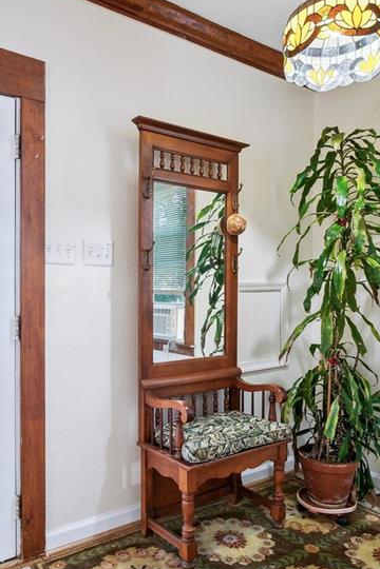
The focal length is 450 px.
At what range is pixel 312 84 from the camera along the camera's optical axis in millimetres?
2049

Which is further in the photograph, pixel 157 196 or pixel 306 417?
pixel 306 417

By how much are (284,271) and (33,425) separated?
6.32ft

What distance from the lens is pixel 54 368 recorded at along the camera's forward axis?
2.16m

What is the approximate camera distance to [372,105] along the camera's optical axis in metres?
3.01

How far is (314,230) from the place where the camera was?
3364 millimetres

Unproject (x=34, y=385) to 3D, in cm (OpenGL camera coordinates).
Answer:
(-72, -47, -207)

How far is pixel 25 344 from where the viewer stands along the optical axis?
6.74 ft

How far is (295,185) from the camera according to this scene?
2620 mm

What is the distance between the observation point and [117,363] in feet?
7.77

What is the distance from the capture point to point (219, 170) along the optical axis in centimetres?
259

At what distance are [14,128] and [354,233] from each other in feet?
5.64

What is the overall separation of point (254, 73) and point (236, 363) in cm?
188

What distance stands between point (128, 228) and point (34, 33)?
39.4 inches

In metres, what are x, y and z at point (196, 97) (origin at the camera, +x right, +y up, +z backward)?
(0.04, 1.11, -2.70)

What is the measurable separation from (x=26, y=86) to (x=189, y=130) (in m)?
0.80

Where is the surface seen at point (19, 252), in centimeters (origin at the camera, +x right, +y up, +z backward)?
(-78, 15, -205)

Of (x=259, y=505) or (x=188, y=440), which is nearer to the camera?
(x=188, y=440)

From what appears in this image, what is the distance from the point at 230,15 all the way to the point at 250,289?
1.60 meters

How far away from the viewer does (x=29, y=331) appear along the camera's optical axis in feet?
6.76
